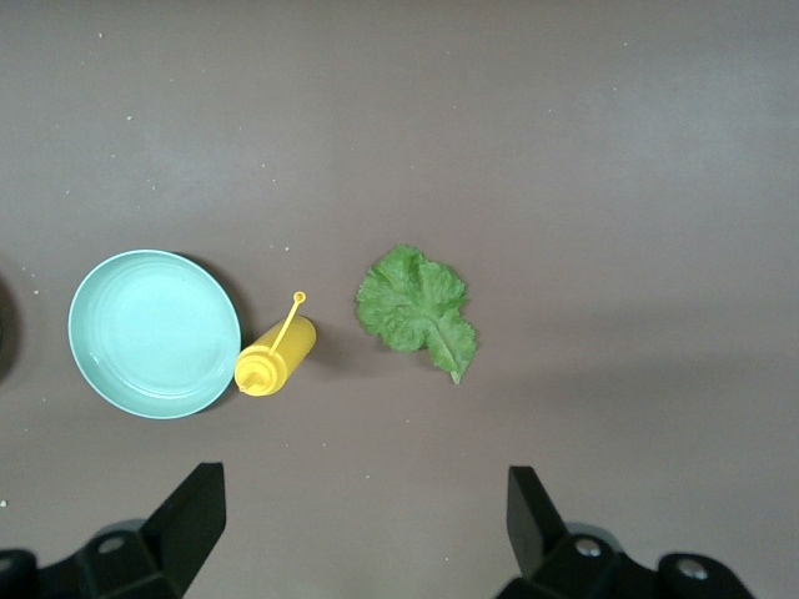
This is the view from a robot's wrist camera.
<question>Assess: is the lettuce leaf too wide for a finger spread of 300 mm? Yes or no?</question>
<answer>no</answer>
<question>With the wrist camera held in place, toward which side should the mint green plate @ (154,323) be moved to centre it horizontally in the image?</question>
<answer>right</answer>
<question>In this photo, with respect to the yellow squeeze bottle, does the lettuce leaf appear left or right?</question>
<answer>right</answer>
